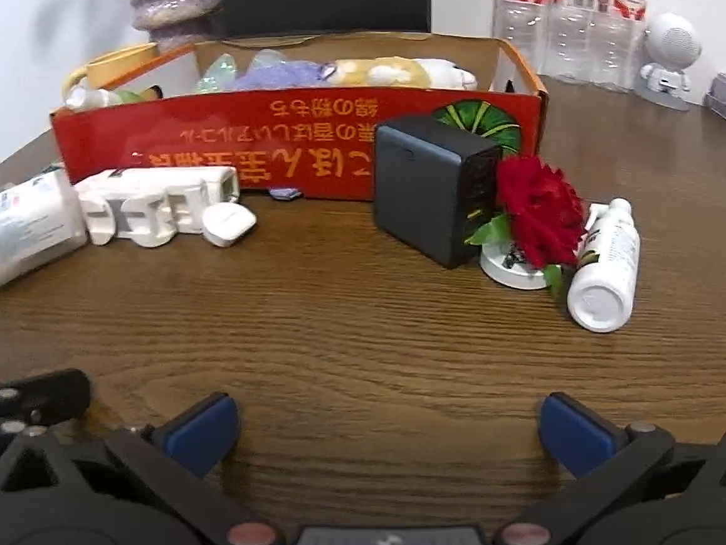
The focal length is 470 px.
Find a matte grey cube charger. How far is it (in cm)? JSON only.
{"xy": [434, 206], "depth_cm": 20.8}
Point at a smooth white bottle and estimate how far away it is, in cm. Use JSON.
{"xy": [607, 266], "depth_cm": 17.8}
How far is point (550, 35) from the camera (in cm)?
53.2
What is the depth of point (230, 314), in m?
0.197
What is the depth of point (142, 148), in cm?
26.0
